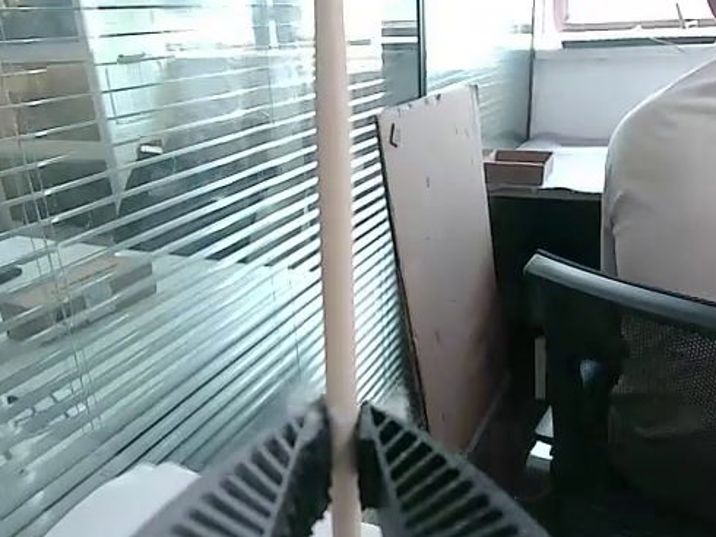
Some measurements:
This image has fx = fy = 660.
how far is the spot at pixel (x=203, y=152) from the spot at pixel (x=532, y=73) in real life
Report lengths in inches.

About 59 in.

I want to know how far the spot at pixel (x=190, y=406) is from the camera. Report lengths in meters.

About 0.71 m.

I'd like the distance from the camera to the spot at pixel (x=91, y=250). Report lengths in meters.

About 0.59 m.

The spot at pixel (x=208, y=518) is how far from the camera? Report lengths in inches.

About 4 in.

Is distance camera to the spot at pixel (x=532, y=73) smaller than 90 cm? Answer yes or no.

No.

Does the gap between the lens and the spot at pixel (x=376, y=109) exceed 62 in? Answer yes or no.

No.

